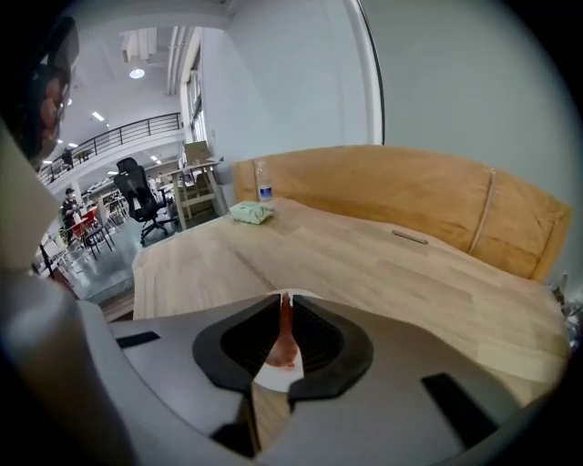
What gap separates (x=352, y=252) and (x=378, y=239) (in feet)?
0.365

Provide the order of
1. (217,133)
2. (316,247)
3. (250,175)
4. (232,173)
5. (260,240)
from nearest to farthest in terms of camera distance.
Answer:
1. (316,247)
2. (260,240)
3. (250,175)
4. (232,173)
5. (217,133)

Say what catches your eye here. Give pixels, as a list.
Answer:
- white plate (273,374)

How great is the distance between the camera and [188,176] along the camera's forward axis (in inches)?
73.77

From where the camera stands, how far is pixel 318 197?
0.666 meters

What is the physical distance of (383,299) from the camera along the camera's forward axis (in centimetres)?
20.3

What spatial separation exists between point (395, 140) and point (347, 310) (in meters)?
0.734

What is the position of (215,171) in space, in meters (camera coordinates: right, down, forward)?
(-1.132, -0.889, 1.840)

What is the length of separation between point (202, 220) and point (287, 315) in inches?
96.78

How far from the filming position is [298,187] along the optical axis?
0.736 meters

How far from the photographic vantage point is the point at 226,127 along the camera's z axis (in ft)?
4.066

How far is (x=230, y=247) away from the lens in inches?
15.83

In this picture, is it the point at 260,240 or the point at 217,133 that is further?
the point at 217,133

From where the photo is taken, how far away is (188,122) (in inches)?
142.00

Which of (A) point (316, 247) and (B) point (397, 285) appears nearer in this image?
(B) point (397, 285)

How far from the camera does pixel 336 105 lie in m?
0.447

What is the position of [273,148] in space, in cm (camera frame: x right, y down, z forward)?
(-11.1, -54.5, 83.8)

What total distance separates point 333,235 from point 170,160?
7483 millimetres
